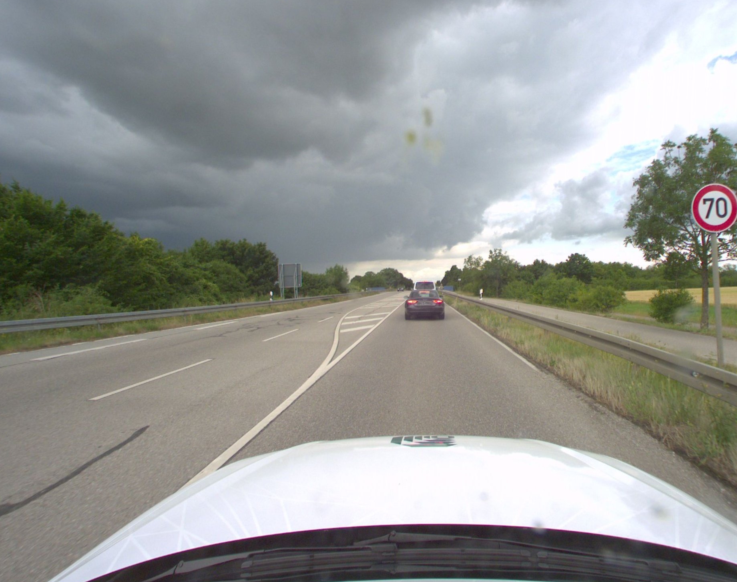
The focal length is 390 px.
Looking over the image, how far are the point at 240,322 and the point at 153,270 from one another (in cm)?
1133

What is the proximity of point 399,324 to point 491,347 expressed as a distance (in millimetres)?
6765

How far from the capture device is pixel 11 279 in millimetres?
19402

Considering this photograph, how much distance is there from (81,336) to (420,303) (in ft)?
38.5

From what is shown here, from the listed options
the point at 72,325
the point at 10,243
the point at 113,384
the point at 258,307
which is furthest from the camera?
the point at 258,307

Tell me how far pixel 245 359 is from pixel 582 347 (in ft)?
22.9

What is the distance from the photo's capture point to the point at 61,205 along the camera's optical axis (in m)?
21.2

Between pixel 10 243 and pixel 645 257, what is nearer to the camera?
pixel 645 257

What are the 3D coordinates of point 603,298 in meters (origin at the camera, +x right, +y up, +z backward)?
(13.11, -0.42, -20.05)

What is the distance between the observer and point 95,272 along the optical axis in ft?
69.7

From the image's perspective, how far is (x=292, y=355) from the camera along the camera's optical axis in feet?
29.9

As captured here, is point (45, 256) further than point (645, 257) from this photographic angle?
Yes

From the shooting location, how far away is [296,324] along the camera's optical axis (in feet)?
55.2

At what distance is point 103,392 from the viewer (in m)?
6.36

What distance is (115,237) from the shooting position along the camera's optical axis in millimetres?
22252

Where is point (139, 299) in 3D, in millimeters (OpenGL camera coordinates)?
(-12315, -470, -23169)

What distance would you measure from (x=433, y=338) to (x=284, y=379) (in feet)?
18.2

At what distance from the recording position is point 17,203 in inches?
775

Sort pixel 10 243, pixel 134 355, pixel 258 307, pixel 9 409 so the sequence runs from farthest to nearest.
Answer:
pixel 258 307 → pixel 10 243 → pixel 134 355 → pixel 9 409

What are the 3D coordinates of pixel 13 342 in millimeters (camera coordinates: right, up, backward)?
(-9869, -1427, -12383)

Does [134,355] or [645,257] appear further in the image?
[645,257]

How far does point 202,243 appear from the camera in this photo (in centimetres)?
4723

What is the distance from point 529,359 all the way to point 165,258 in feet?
109
